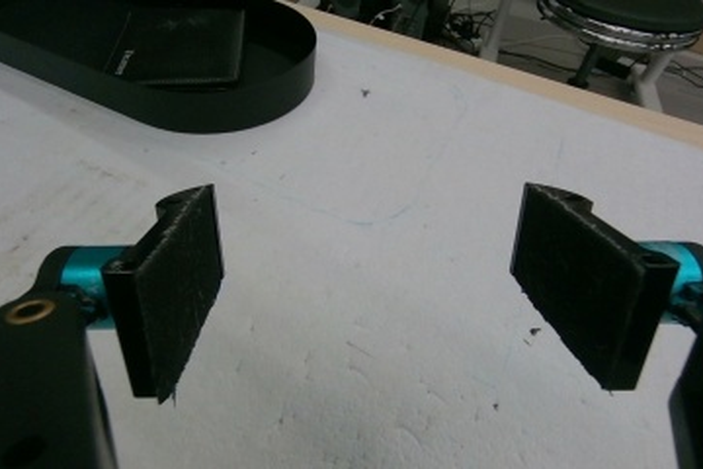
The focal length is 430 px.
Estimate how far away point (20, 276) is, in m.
0.20
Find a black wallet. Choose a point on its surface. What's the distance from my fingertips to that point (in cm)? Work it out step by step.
Where the fingertips would meet: at (367, 259), depth: about 11.2 cm
Black wallet: at (176, 51), depth: about 30.9 cm
Ahead = object depth - fingertip depth = 30.9 - 11.2 = 19.7 cm
Right of the fingertips: about -12.3 cm
Down from the fingertips: about -14.0 cm
Distance = sqrt(ahead^2 + right^2 + down^2) = sqrt(19.7^2 + (-12.3)^2 + (-14.0)^2) = 27.1 cm
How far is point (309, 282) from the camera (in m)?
0.20
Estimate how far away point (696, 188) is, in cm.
27.1
